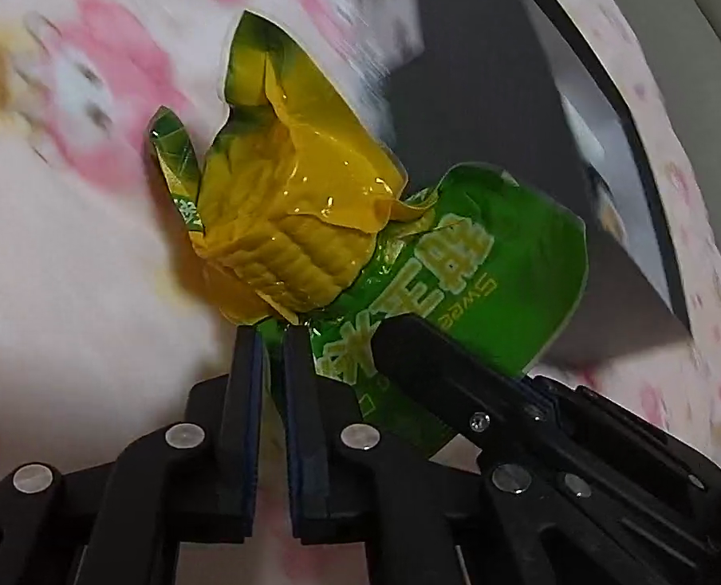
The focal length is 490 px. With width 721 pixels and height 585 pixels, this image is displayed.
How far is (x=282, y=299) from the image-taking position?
13.1cm

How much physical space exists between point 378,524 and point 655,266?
42.0 cm

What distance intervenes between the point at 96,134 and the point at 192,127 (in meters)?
0.038

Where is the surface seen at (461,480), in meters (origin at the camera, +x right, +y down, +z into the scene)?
(0.018, 0.031, 0.077)

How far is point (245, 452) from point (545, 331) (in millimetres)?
77

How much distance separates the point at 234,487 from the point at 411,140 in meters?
0.186

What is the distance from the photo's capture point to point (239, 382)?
96 millimetres

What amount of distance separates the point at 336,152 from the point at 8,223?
9.4 centimetres

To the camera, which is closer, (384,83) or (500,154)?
(500,154)

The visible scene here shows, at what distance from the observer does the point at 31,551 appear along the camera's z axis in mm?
48

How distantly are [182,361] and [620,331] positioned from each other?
10.80 inches

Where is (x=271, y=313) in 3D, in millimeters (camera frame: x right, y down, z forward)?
(-24, 6, 135)

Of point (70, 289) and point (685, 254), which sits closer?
point (70, 289)

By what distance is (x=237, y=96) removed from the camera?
124mm

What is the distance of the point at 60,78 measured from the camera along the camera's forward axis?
12.6 centimetres

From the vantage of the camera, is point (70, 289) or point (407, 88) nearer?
point (70, 289)

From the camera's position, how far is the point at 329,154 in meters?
0.124

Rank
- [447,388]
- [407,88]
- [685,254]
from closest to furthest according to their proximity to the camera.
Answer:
[447,388]
[407,88]
[685,254]

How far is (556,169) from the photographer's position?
166 mm

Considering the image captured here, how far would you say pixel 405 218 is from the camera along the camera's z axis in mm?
131

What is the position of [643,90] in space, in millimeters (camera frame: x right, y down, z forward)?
(512, -318, 701)

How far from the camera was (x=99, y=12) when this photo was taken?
0.139m

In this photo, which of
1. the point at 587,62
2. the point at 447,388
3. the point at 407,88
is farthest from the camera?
the point at 587,62
